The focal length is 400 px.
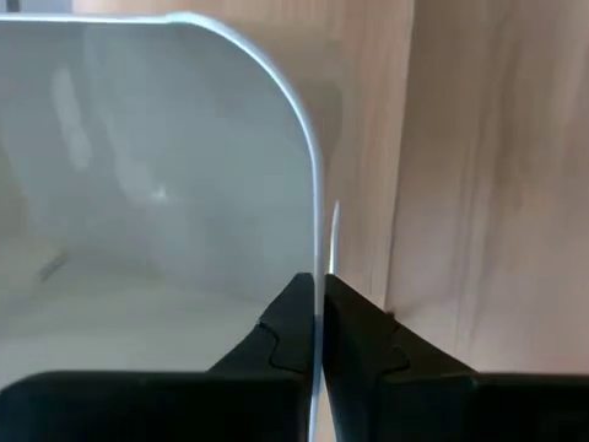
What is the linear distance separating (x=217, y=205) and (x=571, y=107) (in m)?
0.18

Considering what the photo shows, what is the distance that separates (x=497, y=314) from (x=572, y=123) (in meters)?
0.11

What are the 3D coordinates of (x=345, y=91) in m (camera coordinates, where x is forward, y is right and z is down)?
(0.223, 0.028, -0.072)

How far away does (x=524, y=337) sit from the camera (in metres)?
0.23

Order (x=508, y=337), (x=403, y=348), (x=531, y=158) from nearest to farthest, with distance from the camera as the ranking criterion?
(x=403, y=348)
(x=531, y=158)
(x=508, y=337)

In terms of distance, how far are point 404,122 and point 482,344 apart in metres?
0.14

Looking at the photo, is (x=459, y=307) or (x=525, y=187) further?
(x=459, y=307)

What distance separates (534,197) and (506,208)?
0.01 m

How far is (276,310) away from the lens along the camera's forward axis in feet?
0.27

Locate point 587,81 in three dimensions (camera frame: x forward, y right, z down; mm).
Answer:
(186, 136, -65)

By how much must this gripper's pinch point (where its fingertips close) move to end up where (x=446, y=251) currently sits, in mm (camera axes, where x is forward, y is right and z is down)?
(122, 80, -3)

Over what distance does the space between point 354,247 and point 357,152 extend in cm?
5.8

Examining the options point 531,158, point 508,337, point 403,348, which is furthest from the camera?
point 508,337

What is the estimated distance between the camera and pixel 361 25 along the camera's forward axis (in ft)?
0.69

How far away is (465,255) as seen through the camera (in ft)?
0.75

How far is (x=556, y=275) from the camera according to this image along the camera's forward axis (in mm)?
213

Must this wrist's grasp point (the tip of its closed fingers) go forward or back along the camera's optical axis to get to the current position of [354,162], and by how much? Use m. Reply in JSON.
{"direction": "forward", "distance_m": 0.123}

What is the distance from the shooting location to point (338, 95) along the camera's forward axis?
225 millimetres

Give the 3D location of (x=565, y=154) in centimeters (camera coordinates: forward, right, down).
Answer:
(19.7, 13.3, -3.3)

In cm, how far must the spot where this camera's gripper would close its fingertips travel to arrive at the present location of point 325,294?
1.8

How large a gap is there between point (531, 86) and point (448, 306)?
127 mm

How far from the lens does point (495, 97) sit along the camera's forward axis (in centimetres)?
20.2

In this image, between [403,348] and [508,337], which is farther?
[508,337]

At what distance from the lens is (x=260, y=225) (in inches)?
8.48

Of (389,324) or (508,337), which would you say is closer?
(389,324)

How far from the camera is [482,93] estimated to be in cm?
20.4

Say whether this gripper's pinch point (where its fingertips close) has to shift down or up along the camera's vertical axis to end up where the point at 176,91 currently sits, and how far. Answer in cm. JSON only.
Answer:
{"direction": "up", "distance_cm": 8.6}
